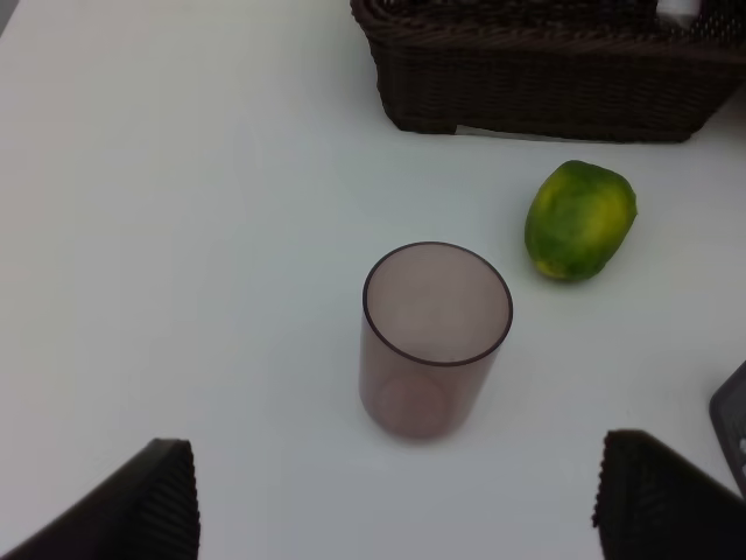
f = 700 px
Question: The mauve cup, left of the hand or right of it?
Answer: right

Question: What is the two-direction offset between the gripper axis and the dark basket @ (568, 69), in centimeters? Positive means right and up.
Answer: (12.5, 2.2)

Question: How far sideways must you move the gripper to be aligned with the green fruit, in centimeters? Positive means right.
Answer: 12.2

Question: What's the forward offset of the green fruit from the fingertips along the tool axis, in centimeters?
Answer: 31.0

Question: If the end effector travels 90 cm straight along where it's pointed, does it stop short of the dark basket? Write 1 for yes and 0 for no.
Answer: 0

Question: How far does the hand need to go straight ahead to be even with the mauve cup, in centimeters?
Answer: 23.5

